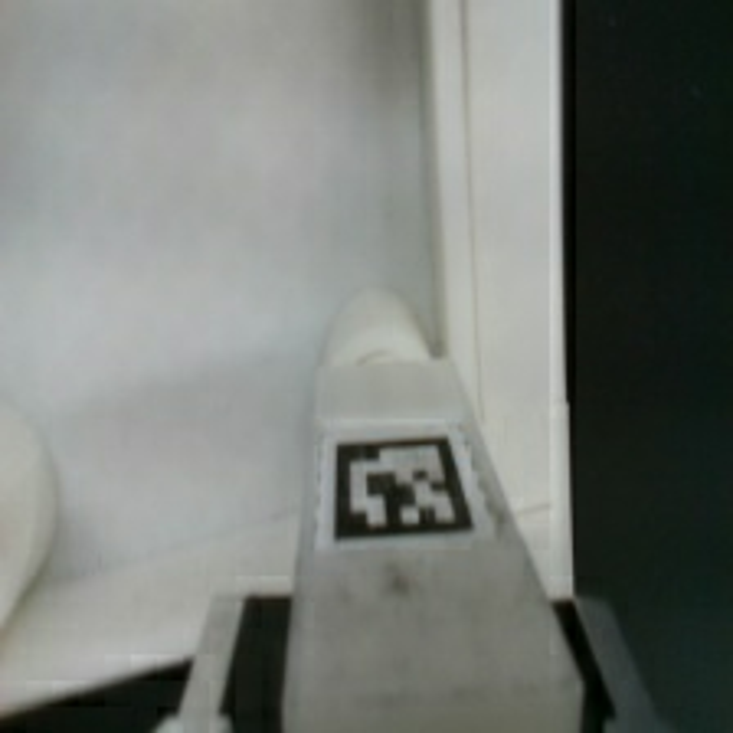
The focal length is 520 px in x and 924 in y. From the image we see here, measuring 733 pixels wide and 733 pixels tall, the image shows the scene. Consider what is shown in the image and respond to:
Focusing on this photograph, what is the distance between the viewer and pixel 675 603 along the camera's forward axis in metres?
0.177

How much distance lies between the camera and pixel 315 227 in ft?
0.515

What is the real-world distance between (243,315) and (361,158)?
0.150 feet

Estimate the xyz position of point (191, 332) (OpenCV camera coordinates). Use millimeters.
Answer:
(-56, -5, 162)

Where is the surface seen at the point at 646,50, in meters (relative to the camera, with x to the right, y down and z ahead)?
(0.079, -0.050, 0.149)

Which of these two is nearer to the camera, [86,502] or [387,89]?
[387,89]

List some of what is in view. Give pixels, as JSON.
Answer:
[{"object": "small white tagged block leg", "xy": [407, 492]}]

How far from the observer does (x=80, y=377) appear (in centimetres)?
16.4

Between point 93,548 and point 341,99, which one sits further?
point 93,548

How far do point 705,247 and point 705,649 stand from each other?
81 millimetres

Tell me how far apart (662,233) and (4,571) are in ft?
0.701

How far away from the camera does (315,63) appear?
14.9 centimetres

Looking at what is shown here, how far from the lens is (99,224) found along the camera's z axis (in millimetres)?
157

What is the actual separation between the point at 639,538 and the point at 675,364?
3.4 centimetres

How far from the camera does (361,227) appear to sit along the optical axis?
0.514 feet

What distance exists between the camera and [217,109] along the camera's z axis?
0.152 m

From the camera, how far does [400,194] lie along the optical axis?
0.155 metres

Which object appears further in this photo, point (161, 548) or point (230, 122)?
point (161, 548)
